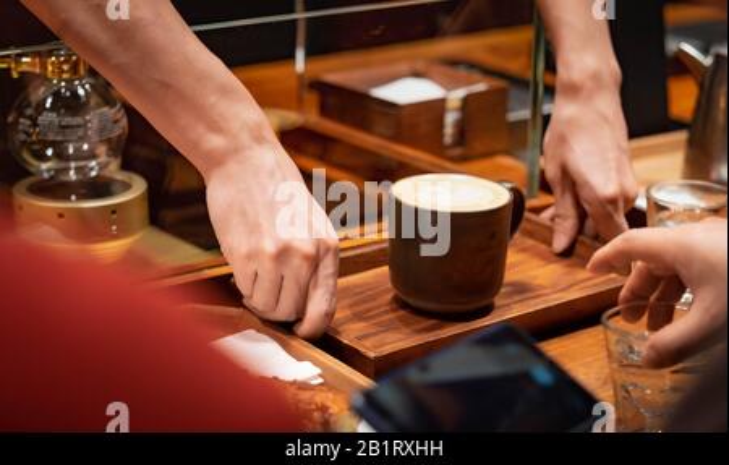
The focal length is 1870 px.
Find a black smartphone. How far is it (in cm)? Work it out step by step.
Location: (480, 389)
Edges: (353, 399), (580, 386)
Size in pixels = sqrt((580 - 353)**2 + (399 - 386)**2) = 227 px
Physical size ~ 12.1 cm
Depth = focal length * physical size / size in pixels = 1870 * 12.1 / 227 = 99.7 cm
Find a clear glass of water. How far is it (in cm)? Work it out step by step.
Location: (639, 379)
Edges: (632, 303), (655, 431)
Size in pixels = sqrt((655 - 632)**2 + (431 - 303)**2) = 130 px
Physical size ~ 8.0 cm
Depth = focal length * physical size / size in pixels = 1870 * 8.0 / 130 = 115.1 cm
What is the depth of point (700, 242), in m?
1.080
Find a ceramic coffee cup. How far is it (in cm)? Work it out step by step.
Location: (451, 240)
Edges: (422, 308), (477, 179)
Size in pixels = sqrt((477 - 422)**2 + (308 - 179)**2) = 140 px
Physical size ~ 10.1 cm
Depth = focal length * physical size / size in pixels = 1870 * 10.1 / 140 = 134.9 cm
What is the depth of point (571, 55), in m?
1.552
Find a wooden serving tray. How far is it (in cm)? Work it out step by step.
Location: (520, 305)
Edges: (323, 341), (621, 279)
Size in pixels = sqrt((621 - 323)**2 + (341 - 279)**2) = 304 px
Physical size ~ 22.5 cm
Depth = focal length * physical size / size in pixels = 1870 * 22.5 / 304 = 138.4 cm
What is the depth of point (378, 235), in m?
1.482
